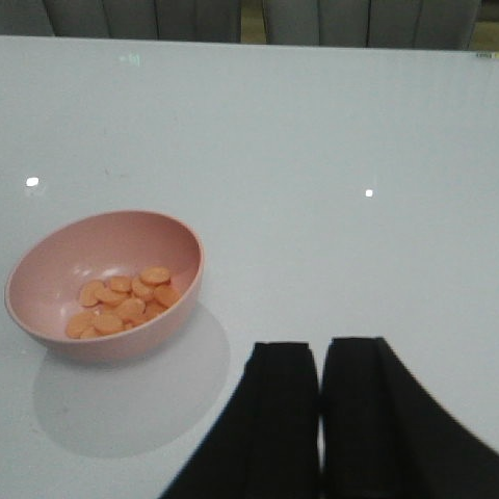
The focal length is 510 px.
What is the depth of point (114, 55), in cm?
81.1
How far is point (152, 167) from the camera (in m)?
0.570
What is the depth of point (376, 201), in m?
0.526
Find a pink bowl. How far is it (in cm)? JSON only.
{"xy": [100, 246], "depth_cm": 41.8}
